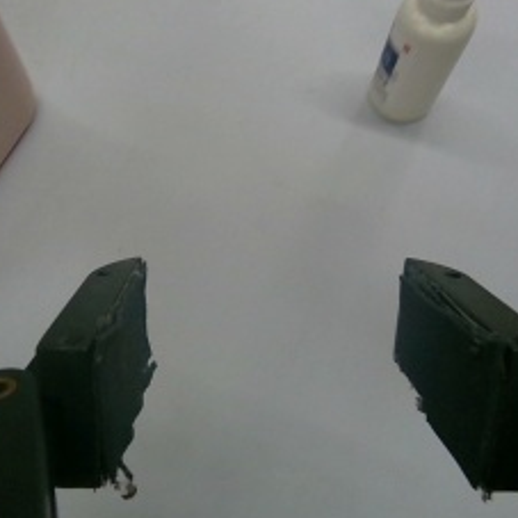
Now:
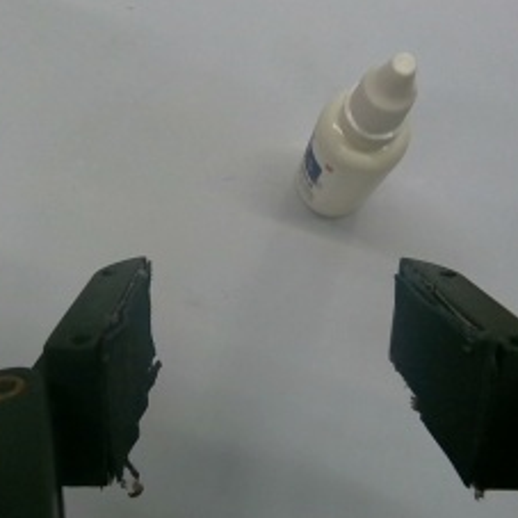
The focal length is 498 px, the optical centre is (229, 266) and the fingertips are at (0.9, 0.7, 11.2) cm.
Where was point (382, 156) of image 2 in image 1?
[457, 27]
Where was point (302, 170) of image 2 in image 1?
[377, 74]
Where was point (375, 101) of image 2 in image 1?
out of view
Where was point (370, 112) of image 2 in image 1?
out of view
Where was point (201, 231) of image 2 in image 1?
[285, 130]
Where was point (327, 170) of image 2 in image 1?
[405, 51]
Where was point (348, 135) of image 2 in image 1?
[427, 6]
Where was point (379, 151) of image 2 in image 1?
[455, 23]
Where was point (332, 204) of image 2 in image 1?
[404, 102]
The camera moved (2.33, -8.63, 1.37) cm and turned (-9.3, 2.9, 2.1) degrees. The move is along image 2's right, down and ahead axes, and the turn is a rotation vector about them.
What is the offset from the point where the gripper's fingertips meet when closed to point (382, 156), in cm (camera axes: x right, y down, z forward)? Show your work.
In image 1: (457, 27)
Lens distortion: small
Without the rotation = (457, 27) rotated by (9.3, -2.9, -2.1) degrees = (437, -84)
Shift in y = -84 - 156 = -240 px
Pixels from centre = -84 - 266 = -350 px
Depth = (focal length * move down - pixels from centre * move ahead) / shift = (498 * (-8.63) - (-350) * 1.37) / (-240) = (-4297.74 - (-479.5)) / (-240) = -3818.24 / (-240) = 15.9 cm
Right of the camera = (x - centre x) * depth / focal length = (382 - 229) * 15.9 / 498 = 4.9 cm
Down from the camera = (y - centre y) * depth / focal length = (156 - 266) * 15.9 / 498 = -3.5 cm
From the fingertips = (right, down, depth) - fingertips = (4.9, -3.5, 15.9) - (0.9, 0.7, 11.2) = (4.0, -4.2, 4.7) cm
Between the fingers? no
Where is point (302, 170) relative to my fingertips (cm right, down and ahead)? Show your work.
In image 1: (377, 74)
Lens distortion: small
Without the rotation = (377, 74) rotated by (9.3, -2.9, -2.1) degrees = (352, -28)
Shift in y = -28 - 170 = -198 px
Pixels from centre = -28 - 266 = -294 px
Depth = (focal length * move down - pixels from centre * move ahead) / shift = (498 * (-8.63) - (-294) * 1.37) / (-198) = (-4297.74 - (-402.78)) / (-198) = -3894.96 / (-198) = 19.7 cm
Right of the camera = (x - centre x) * depth / focal length = (302 - 229) * 19.7 / 498 = 2.9 cm
Down from the camera = (y - centre y) * depth / focal length = (170 - 266) * 19.7 / 498 = -3.8 cm
From the fingertips = (right, down, depth) - fingertips = (2.9, -3.8, 19.7) - (0.9, 0.7, 11.2) = (2.0, -4.5, 8.5) cm
Between the fingers? no
